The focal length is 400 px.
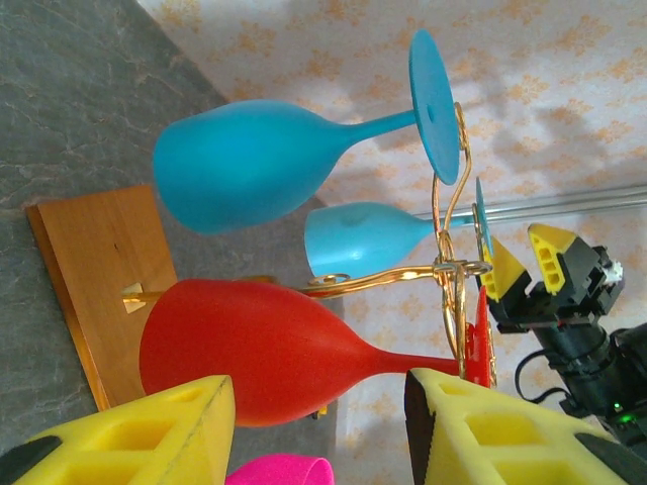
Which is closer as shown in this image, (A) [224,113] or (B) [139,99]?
(A) [224,113]

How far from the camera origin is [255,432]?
582 millimetres

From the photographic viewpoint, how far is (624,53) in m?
0.49

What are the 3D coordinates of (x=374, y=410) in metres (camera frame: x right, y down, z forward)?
(0.119, 0.356, 0.843)

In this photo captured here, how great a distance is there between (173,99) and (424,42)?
1.301 feet

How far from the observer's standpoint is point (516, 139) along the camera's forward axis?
65.6cm

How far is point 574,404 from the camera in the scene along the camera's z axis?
15.97 inches

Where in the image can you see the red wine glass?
(263,349)

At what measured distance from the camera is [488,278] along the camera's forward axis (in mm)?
416

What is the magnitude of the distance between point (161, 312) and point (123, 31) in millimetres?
379

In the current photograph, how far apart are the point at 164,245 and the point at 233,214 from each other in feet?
0.72

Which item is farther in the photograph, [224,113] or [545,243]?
[545,243]

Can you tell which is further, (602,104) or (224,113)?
(602,104)

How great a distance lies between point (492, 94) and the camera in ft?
1.86

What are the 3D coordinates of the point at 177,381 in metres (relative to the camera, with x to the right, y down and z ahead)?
(-0.071, 0.069, 0.198)

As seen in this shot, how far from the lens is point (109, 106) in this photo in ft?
1.35

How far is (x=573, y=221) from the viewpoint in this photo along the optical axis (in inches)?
31.58

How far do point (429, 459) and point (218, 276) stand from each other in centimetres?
49.5
